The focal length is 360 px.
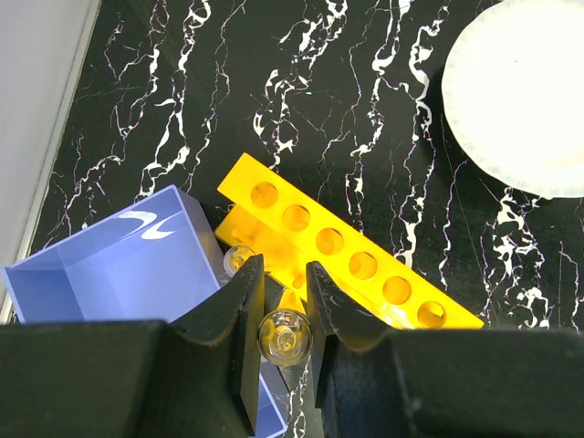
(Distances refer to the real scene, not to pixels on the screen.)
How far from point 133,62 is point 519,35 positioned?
0.419 meters

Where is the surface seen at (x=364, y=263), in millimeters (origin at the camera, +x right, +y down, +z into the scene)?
(56, 32, 278)

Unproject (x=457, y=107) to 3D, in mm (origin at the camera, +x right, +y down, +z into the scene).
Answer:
(160, -112, 345)

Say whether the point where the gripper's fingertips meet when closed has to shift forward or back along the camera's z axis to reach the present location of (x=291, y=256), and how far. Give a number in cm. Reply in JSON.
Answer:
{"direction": "forward", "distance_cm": 19.7}

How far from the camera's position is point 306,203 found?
284 millimetres

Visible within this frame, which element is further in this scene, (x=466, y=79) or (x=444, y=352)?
(x=466, y=79)

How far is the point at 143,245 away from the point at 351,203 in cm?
22.3

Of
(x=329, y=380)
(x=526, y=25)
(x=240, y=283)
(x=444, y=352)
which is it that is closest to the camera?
(x=444, y=352)

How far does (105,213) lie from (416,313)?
0.328 m

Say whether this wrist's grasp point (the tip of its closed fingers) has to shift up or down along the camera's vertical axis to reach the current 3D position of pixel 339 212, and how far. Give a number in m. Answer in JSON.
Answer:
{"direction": "up", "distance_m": 0.030}

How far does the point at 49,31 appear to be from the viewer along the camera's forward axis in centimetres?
38.0

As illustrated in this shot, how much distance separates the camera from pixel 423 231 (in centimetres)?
36.7

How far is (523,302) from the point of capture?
0.353m

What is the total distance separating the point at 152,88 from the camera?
0.398 meters

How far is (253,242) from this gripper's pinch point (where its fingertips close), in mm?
214

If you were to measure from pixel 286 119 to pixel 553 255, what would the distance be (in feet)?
1.018

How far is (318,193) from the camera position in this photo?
14.80 inches

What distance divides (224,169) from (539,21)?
35.7 cm

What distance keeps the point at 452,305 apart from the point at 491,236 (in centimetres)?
13.5

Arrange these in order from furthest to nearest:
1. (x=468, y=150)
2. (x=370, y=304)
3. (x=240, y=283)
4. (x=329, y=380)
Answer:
(x=468, y=150)
(x=370, y=304)
(x=240, y=283)
(x=329, y=380)

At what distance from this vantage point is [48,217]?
1.265 ft

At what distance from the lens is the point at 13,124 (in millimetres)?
362

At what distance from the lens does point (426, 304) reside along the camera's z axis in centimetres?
27.2

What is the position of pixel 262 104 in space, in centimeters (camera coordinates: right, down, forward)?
(-3.4, -13.0, 39.1)

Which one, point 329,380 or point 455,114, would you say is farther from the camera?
point 455,114

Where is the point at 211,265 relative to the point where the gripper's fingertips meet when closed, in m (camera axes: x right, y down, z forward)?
(-0.068, 0.017, 0.153)

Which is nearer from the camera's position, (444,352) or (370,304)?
(444,352)
